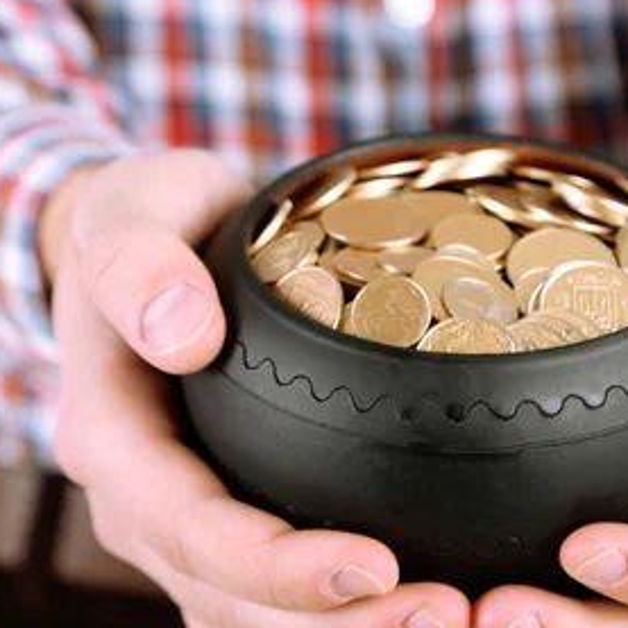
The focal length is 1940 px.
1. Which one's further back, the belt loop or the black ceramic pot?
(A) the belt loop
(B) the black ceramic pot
A
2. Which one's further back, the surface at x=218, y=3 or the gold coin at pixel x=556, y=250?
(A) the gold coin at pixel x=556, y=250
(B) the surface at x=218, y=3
B
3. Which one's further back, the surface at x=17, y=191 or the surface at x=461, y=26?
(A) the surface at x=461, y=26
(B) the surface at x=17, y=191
A
